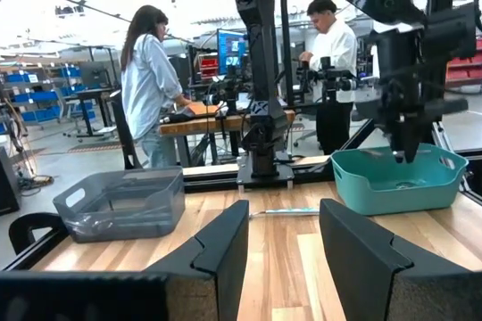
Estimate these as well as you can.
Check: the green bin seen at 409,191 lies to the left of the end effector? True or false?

false

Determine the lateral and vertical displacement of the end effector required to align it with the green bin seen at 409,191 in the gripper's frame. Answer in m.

right: 0.227 m and down: 0.146 m

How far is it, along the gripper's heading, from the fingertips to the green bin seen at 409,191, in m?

0.325 m

